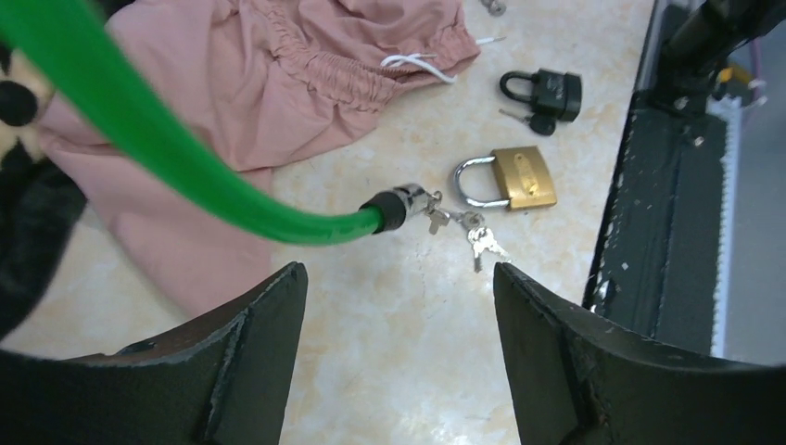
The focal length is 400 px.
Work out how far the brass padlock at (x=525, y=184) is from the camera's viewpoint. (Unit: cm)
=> 39.1 centimeters
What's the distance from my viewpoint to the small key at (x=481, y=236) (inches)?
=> 14.9 inches
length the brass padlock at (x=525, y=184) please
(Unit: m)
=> 0.096 meters
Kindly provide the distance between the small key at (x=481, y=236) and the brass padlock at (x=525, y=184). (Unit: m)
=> 0.068 meters
